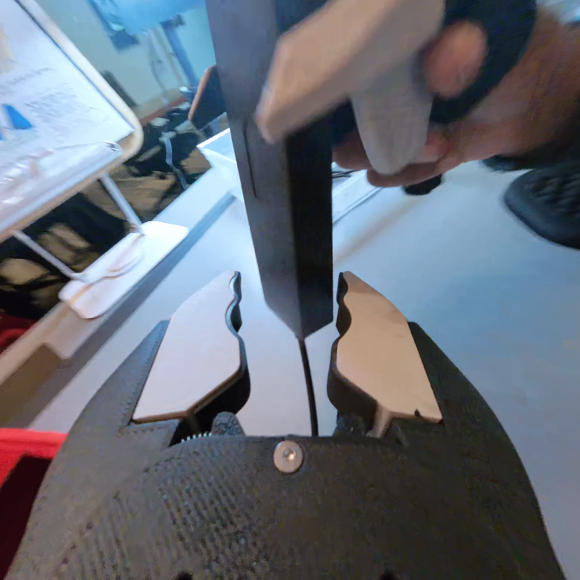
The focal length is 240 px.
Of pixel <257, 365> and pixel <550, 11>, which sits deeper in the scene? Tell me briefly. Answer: It's pixel <257, 365>.
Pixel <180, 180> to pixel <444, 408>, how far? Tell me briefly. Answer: Just about 102.9 inches.
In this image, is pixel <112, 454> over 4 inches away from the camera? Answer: Nope.
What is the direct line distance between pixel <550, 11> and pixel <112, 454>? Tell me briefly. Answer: Around 8.7 inches, point to point.
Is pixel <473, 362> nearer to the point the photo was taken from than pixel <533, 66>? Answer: Nope.
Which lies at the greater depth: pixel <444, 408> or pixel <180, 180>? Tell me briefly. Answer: Pixel <180, 180> is more distant.
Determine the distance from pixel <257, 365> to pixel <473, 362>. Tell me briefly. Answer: The distance is about 7.4 inches.
